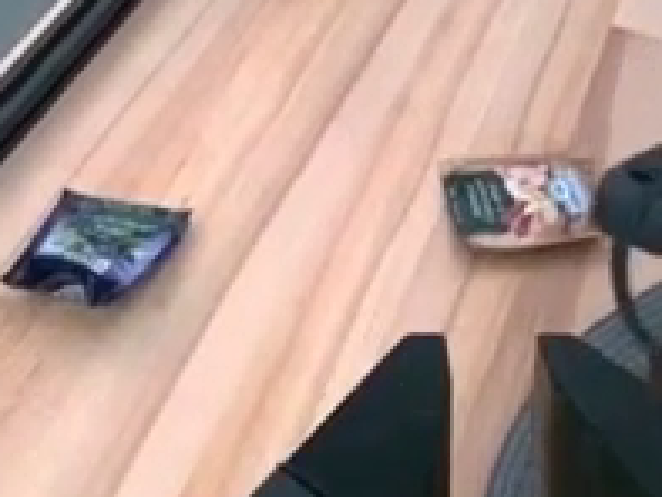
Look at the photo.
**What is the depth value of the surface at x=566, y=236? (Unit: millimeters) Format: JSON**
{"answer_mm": 496}

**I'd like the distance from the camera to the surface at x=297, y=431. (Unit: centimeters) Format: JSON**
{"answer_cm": 44}

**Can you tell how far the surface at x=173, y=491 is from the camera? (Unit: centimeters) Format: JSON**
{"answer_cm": 42}

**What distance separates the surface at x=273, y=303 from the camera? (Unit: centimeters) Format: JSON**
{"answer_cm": 48}

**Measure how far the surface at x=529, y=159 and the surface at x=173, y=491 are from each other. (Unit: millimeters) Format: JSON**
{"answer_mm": 236}

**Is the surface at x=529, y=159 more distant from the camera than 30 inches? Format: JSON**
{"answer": false}

